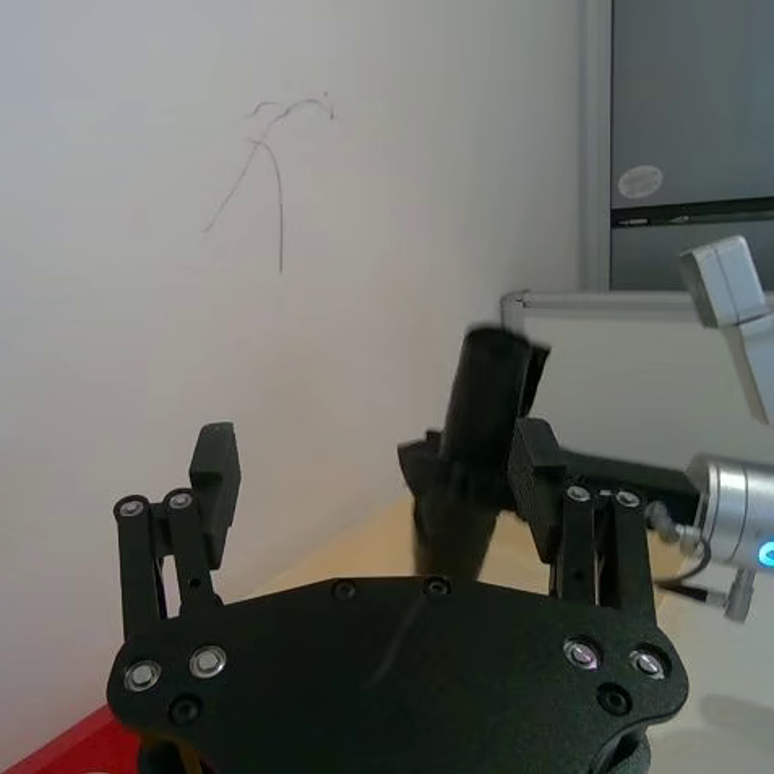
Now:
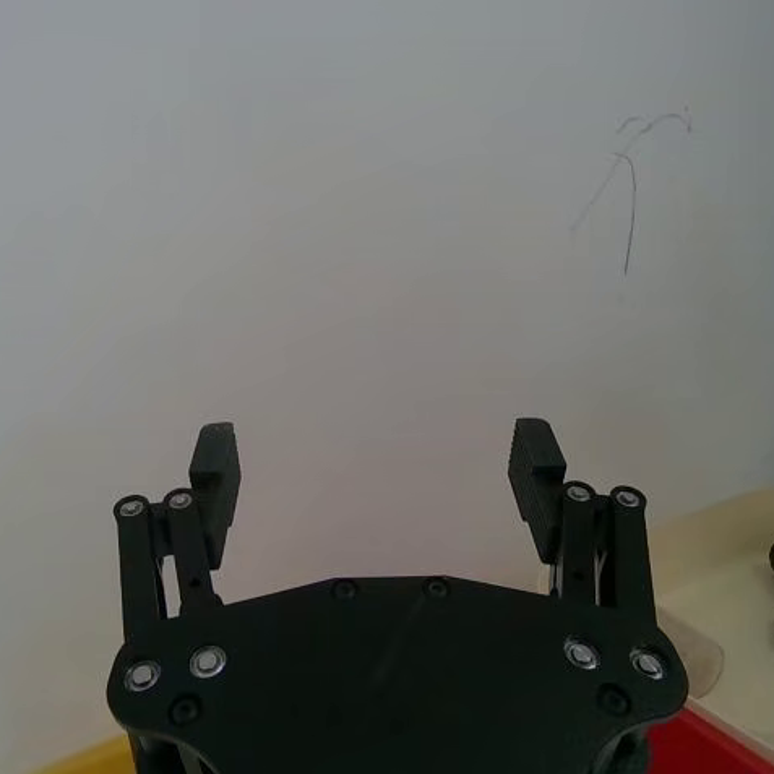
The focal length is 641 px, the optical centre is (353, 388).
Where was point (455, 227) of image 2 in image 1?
[45, 227]
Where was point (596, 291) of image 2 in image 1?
[249, 292]
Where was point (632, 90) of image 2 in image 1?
[260, 68]
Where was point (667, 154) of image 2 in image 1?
[311, 142]
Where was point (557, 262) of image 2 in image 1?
[196, 262]
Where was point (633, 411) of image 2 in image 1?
[311, 415]
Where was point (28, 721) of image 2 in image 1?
out of view
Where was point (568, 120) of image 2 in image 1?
[186, 99]
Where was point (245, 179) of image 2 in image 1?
out of view
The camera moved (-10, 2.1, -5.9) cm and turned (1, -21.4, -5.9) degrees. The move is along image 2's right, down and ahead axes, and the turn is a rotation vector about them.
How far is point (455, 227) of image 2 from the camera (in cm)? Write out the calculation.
Same point in image 1: (45, 227)
Lens distortion: small
Without the rotation = (45, 227) rotated by (-1, 21.4, 5.9) degrees = (321, 237)
Parallax in x = 321 - 455 = -134 px
Pixels from centre = 321 - 353 = -32 px
Depth = (focal length * move right - pixels from centre * move ahead) / parallax = (641 * (-10) - (-32) * (-5.9)) / (-134) = (-6410 - 188.8) / (-134) = -6598.8 / (-134) = 49.2 cm
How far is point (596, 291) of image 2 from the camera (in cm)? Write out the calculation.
Same point in image 1: (249, 292)
Lens distortion: small
Without the rotation = (249, 292) rotated by (-1, 21.4, 5.9) degrees = (501, 305)
Parallax in x = 501 - 596 = -95 px
Pixels from centre = 501 - 353 = 148 px
Depth = (focal length * move right - pixels from centre * move ahead) / parallax = (641 * (-10) - 148 * (-5.9)) / (-95) = (-6410 - (-873.2)) / (-95) = -5536.8 / (-95) = 58.3 cm
